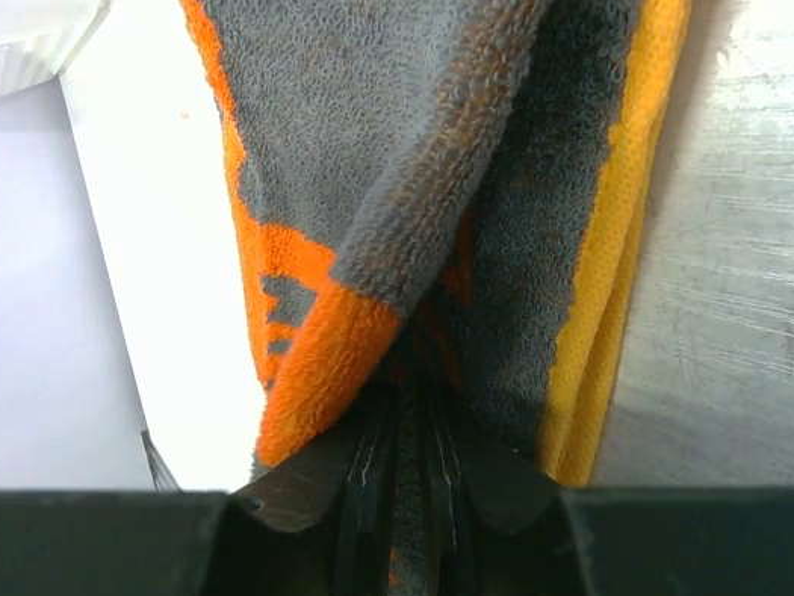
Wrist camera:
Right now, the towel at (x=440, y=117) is 3 inches from the gripper tips.
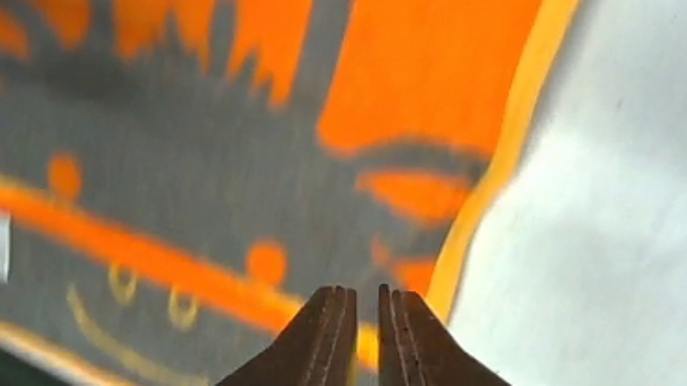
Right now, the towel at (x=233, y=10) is 6 inches from the gripper tips.
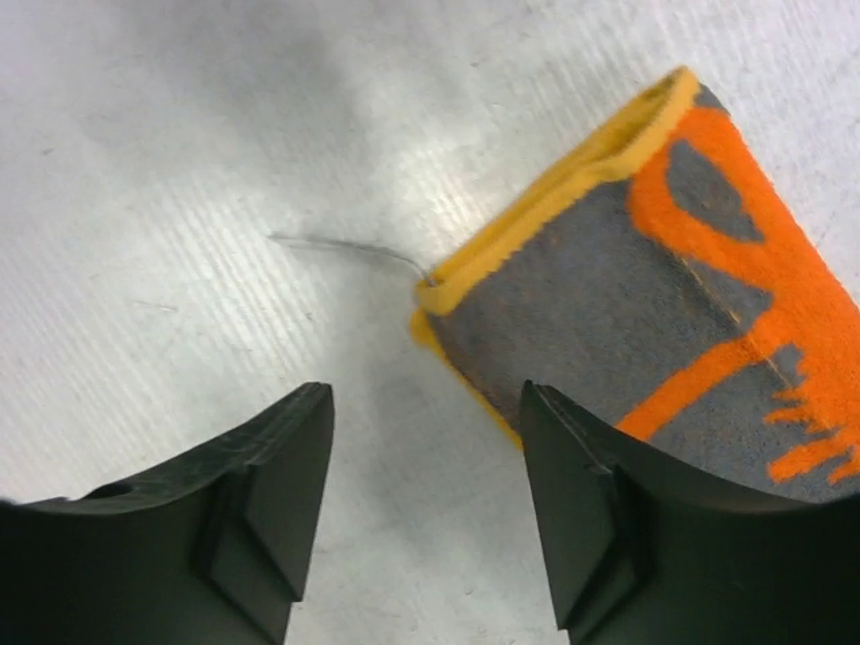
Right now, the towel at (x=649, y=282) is 4 inches from the gripper tips.
